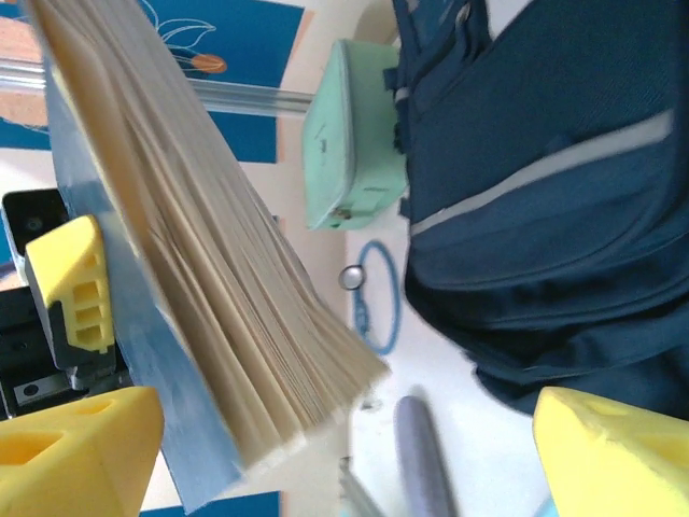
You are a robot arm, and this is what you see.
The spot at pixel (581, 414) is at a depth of 7.7 cm.
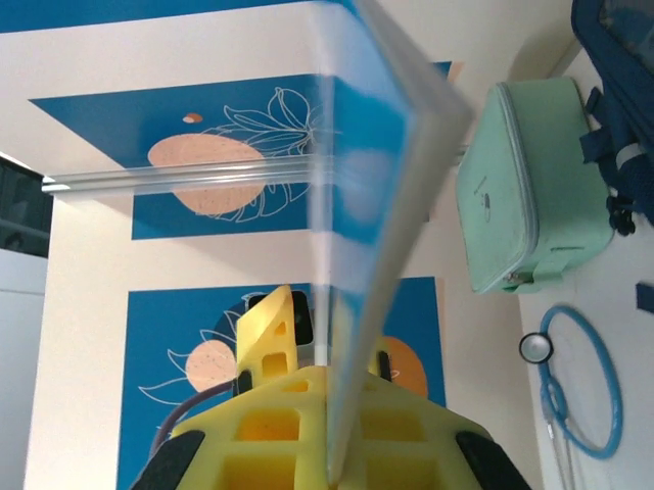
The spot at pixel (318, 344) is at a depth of 26.5 cm.
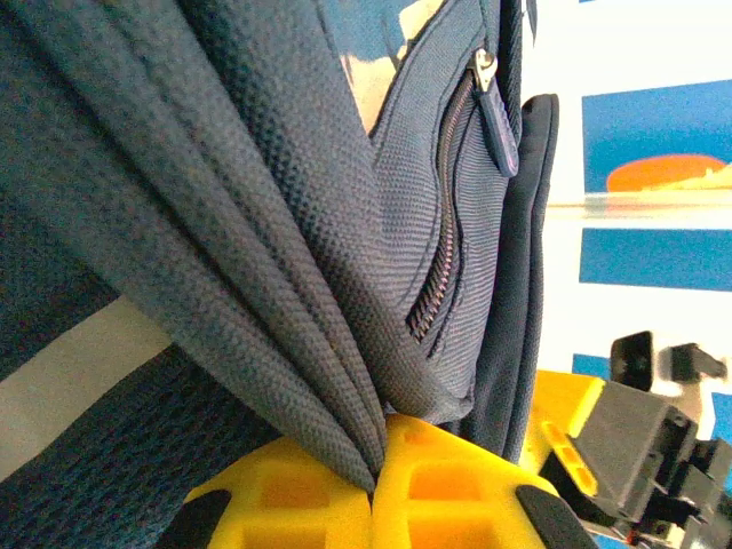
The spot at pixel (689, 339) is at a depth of 64.4 cm.
